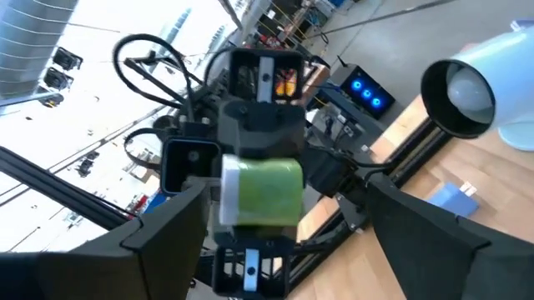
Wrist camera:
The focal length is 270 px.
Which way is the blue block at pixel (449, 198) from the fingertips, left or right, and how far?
9.7 inches right

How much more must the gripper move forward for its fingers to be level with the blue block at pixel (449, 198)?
Around 9.3 inches

